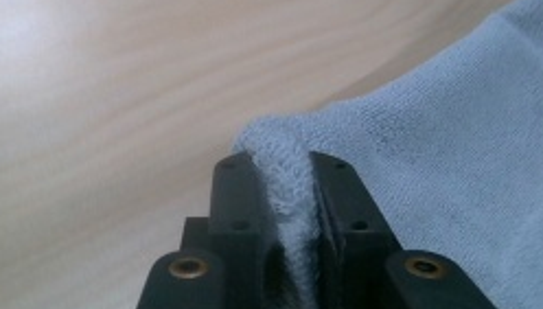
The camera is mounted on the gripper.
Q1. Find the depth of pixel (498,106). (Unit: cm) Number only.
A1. 25.5

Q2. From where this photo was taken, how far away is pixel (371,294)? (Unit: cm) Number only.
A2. 8.2

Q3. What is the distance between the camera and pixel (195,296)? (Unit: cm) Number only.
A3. 6.5

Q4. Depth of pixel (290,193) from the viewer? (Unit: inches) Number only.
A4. 4.3

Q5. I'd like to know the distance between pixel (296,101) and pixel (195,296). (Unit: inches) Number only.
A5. 7.0

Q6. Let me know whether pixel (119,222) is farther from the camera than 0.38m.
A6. no

